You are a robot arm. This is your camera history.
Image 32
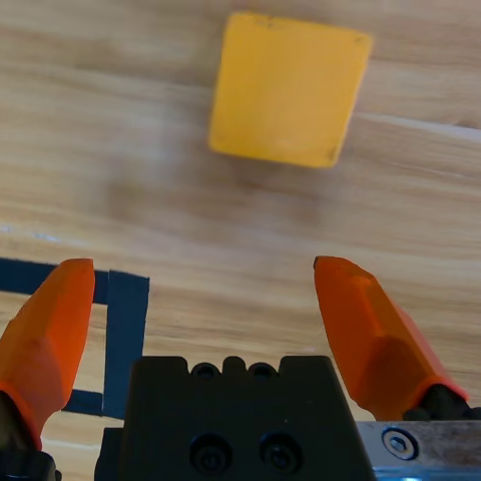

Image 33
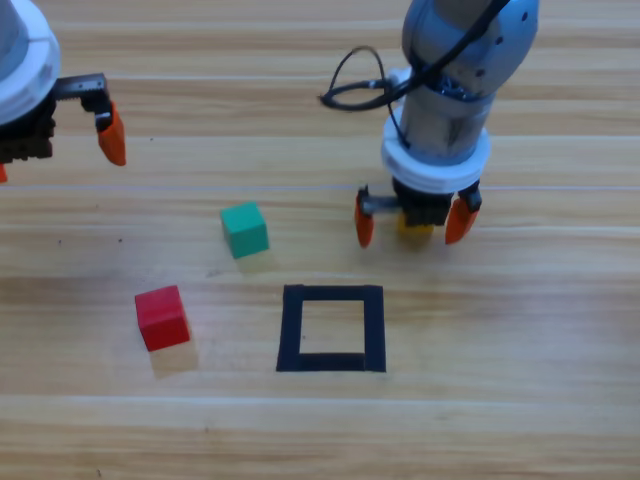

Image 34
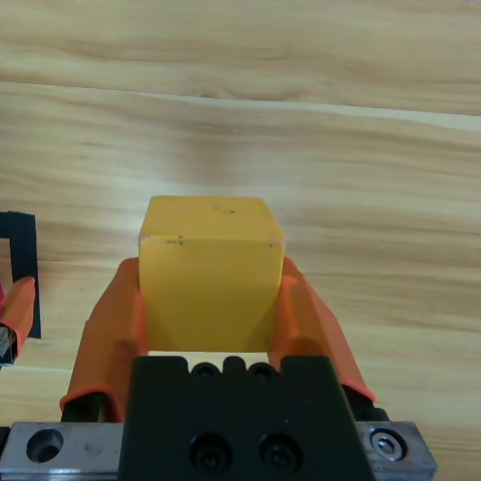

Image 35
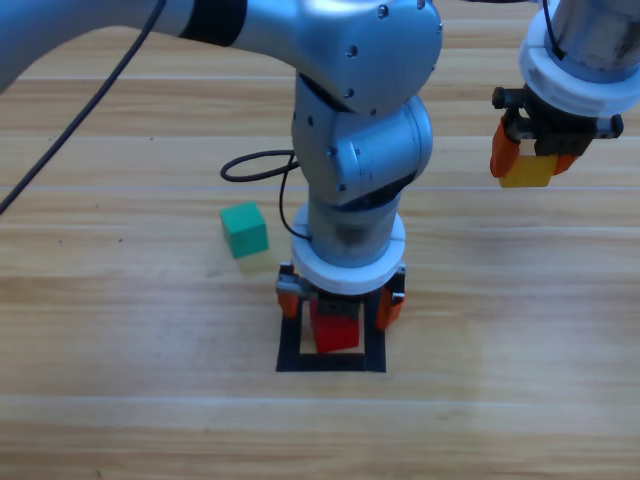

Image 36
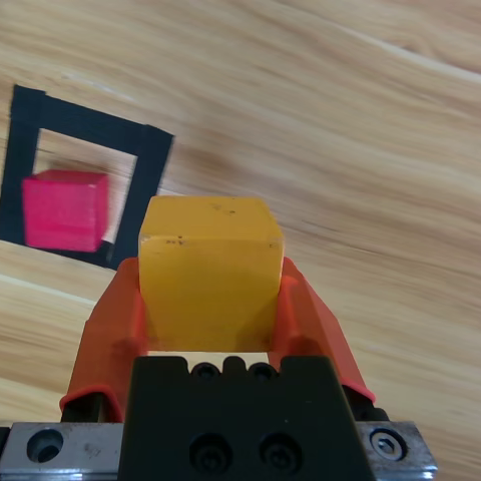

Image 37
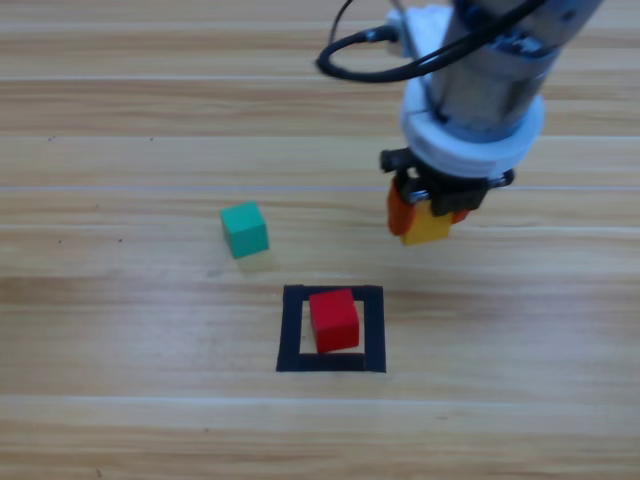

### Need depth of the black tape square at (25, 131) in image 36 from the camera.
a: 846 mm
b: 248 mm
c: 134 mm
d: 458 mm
b: 248 mm

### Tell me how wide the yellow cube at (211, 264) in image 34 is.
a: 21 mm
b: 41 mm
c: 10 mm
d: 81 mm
b: 41 mm

